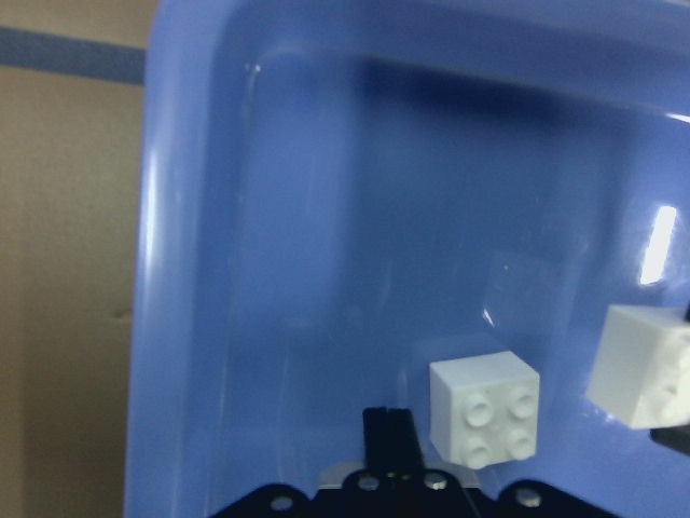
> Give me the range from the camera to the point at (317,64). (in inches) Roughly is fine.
about 6 in
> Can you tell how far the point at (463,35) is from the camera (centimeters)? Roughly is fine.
about 14 cm
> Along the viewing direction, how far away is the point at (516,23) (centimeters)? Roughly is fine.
about 13 cm
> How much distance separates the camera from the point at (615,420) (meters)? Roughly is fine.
about 0.20 m
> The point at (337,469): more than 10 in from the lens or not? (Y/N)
N
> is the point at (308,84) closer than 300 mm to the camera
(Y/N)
Y
